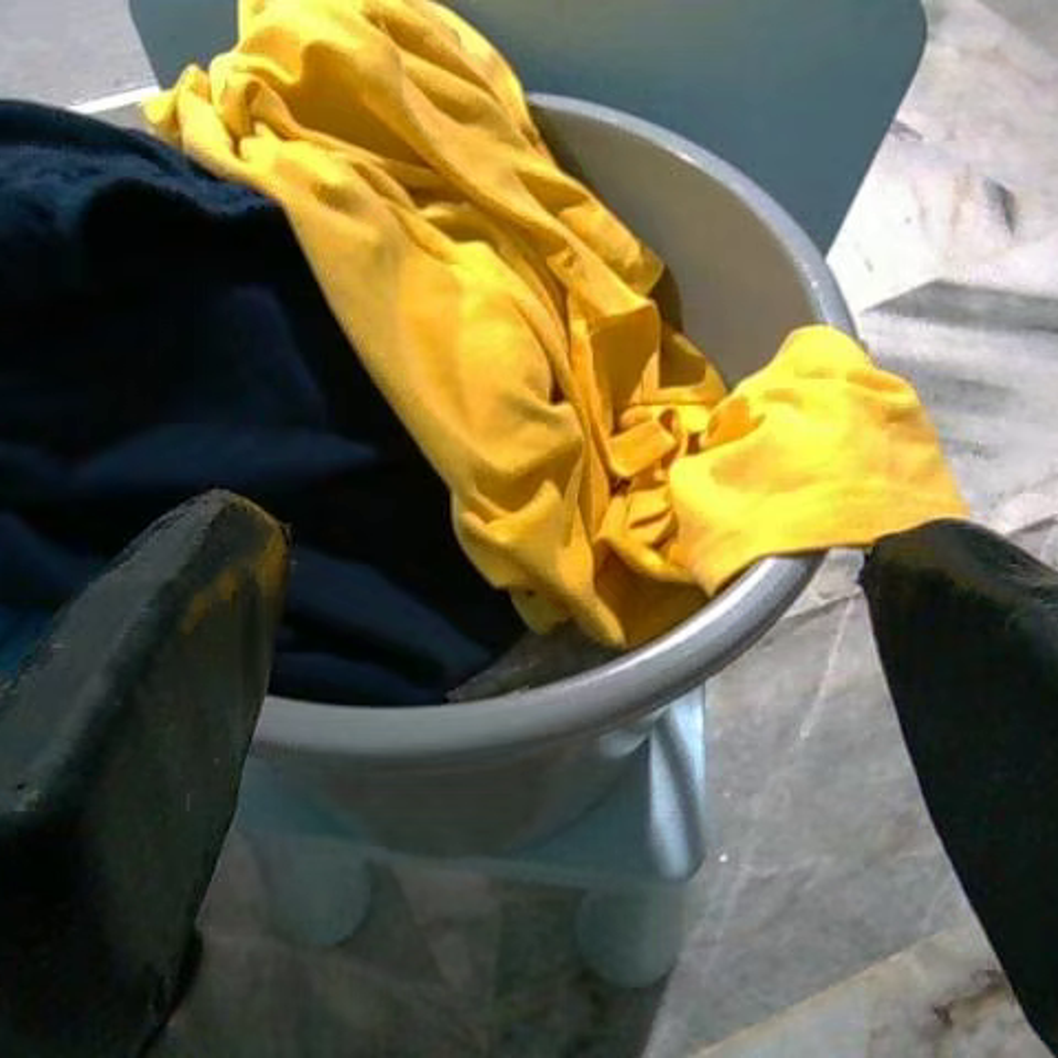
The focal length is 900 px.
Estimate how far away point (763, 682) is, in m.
0.868
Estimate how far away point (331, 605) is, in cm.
26.6
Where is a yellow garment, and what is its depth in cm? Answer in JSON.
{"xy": [616, 486], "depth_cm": 37.4}
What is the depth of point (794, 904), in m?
0.755
